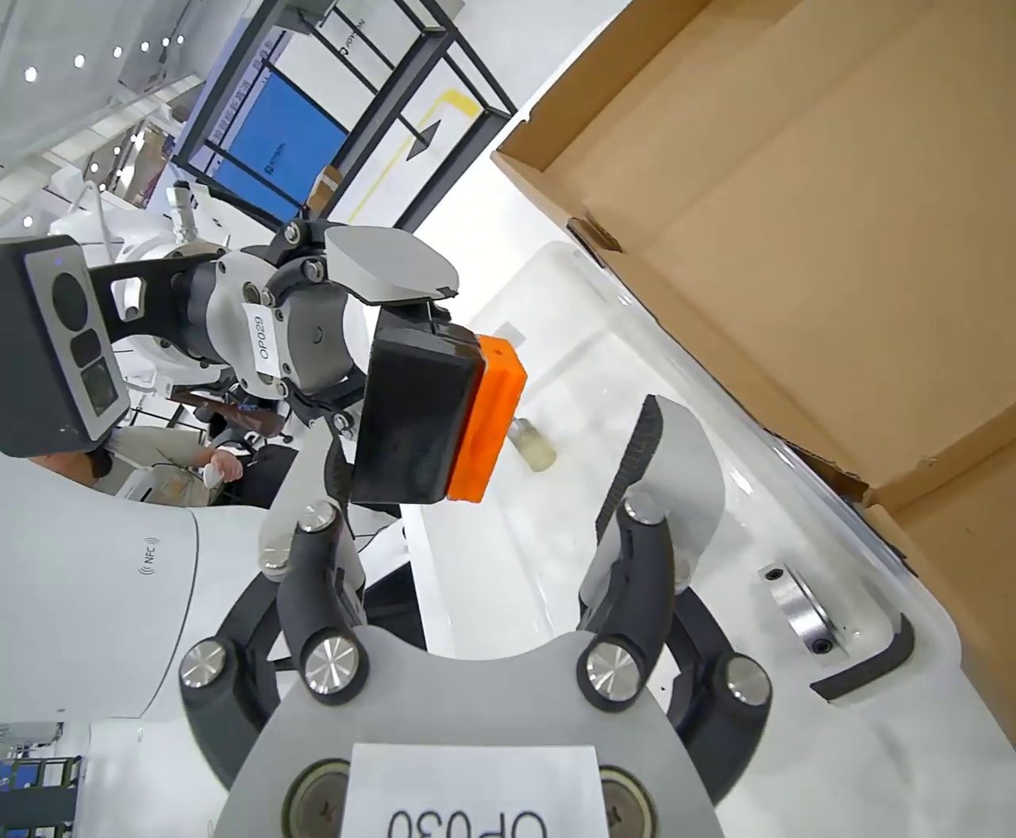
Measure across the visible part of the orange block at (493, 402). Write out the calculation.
Real span ≈ 6.0 cm
Edges: (473, 502), (506, 340)
Apparent span = √((506 − 473)² + (502 − 340)²) = 165 px
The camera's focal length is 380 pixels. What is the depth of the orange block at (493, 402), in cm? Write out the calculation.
Depth = focal length × real span / apparent span = 380 × 6.0 / 165 = 13.8 cm
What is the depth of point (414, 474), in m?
0.131
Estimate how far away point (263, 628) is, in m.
0.079
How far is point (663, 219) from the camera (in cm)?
27.0
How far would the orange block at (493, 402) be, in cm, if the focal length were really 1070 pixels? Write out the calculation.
Depth = focal length × real span / apparent span = 1070 × 6.0 / 165 = 38.9 cm
